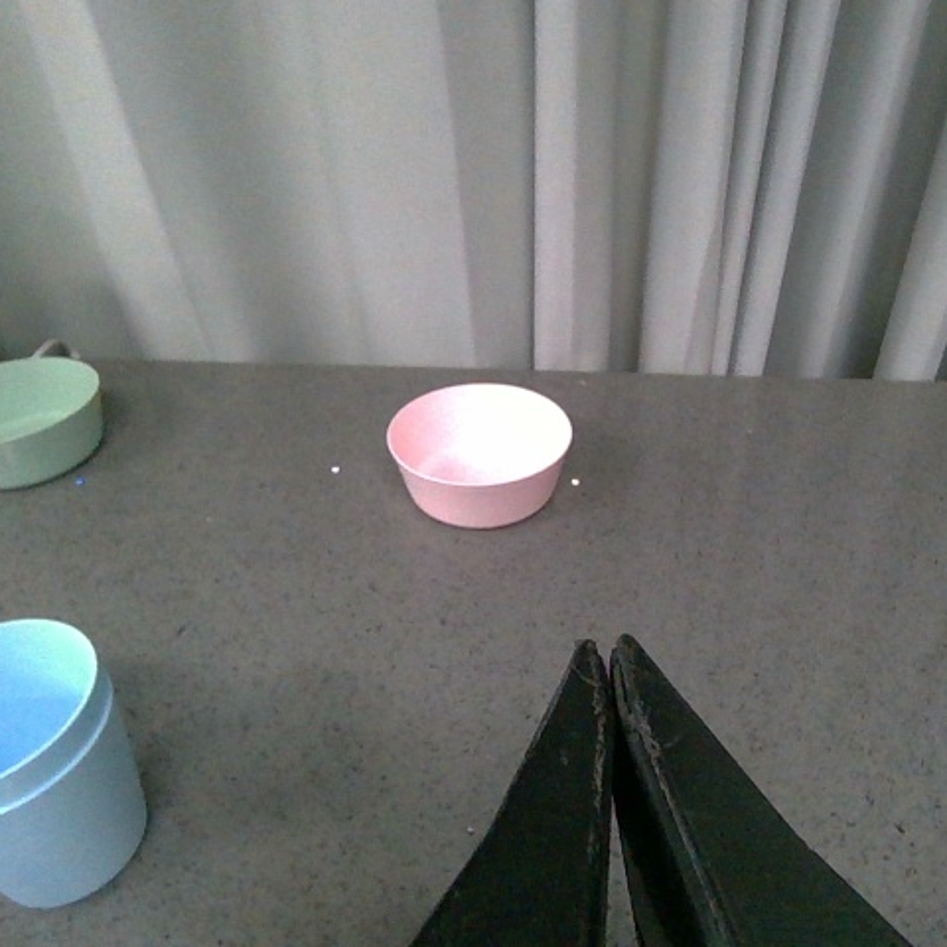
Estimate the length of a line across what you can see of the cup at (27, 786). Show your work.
Real size ~ 10.8 cm
Opposite edges: (27, 620), (27, 904)
Apparent size = 904 - 620 = 284 px
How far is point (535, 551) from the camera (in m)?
0.488
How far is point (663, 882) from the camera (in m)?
0.073
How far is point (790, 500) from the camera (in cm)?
53.6
